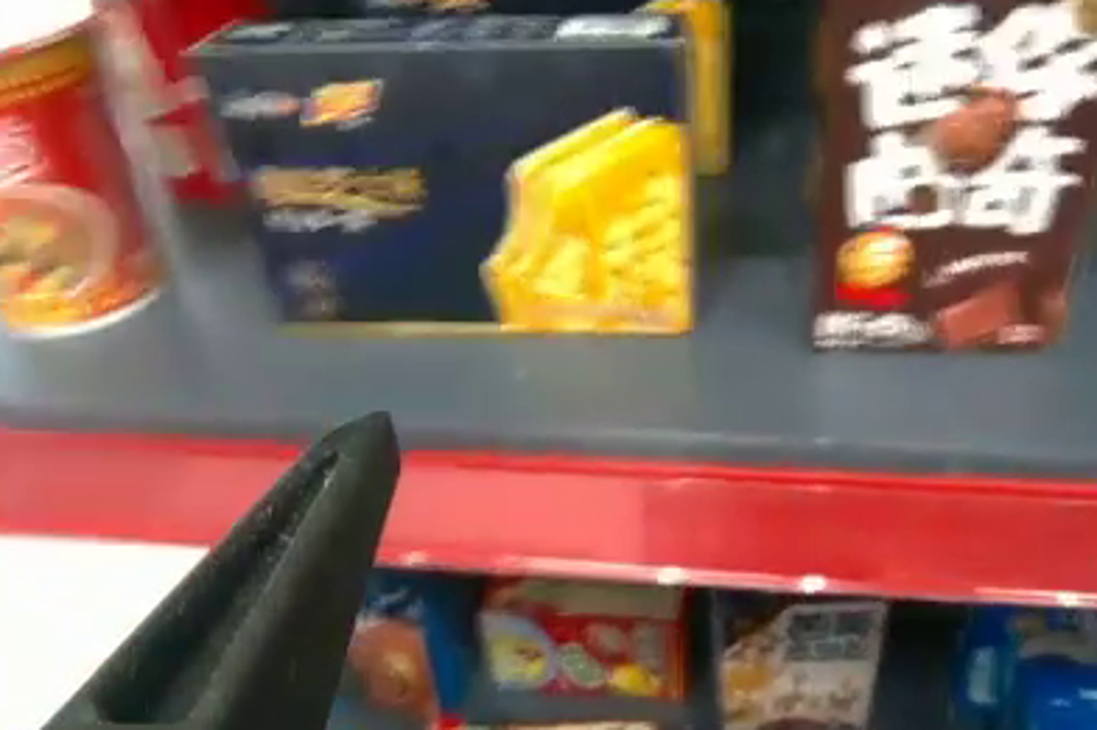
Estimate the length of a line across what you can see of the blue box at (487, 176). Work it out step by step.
True size ≈ 14.7 cm
Endpoints: (245, 189), (695, 165)
Apparent size = √((695 − 245)² + (189 − 165)²) = 451 px
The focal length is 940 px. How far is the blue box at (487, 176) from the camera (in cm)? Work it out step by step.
Distance = focal length × true size / apparent size = 940 × 14.7 / 451 = 30.6 cm
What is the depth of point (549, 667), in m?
0.659
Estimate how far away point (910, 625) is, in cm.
70.9
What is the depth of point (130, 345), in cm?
33.5
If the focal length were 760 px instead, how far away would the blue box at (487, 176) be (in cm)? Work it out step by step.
Distance = focal length × true size / apparent size = 760 × 14.7 / 451 = 24.8 cm
